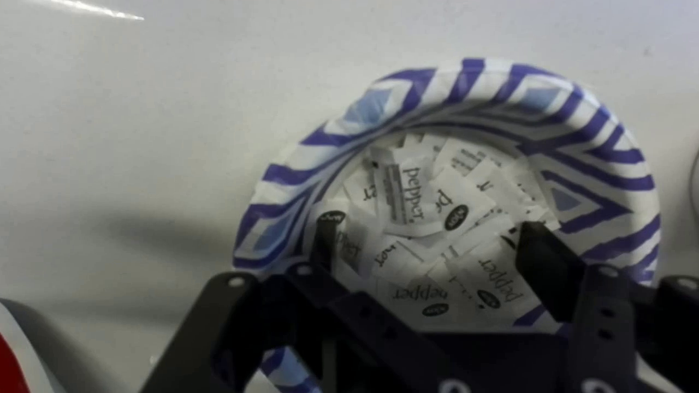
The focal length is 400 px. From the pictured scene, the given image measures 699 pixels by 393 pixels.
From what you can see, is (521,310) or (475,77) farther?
(521,310)

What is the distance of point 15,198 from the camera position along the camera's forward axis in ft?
0.491

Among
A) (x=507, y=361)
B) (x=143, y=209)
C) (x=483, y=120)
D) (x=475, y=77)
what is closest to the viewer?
(x=507, y=361)

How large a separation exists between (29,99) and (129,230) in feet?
0.183

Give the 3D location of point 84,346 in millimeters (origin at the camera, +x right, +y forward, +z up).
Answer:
(-118, 177, -66)

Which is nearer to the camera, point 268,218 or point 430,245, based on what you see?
point 268,218

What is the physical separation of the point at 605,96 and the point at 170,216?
6.97 inches

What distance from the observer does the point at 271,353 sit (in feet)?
0.461

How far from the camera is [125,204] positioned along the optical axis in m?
0.154

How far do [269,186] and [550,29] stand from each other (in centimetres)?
11.5

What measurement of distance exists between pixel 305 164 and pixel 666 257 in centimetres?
18.1

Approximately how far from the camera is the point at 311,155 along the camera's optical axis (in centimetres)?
11.5

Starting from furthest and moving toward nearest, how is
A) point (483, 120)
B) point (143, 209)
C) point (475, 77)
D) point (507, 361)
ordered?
1. point (143, 209)
2. point (483, 120)
3. point (475, 77)
4. point (507, 361)

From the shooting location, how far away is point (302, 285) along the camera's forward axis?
0.112 metres

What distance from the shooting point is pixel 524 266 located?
15.7cm

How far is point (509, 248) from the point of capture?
16.4 cm

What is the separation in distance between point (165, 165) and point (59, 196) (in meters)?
0.042

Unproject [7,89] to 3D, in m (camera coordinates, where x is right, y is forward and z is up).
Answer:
(-0.116, 0.135, 0.037)

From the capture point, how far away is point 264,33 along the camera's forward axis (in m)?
0.136

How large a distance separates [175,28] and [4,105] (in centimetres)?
6.5

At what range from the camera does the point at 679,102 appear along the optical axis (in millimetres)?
160

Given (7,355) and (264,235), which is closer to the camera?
(264,235)

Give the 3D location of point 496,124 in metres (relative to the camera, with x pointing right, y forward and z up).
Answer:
(0.049, 0.137, 0.025)
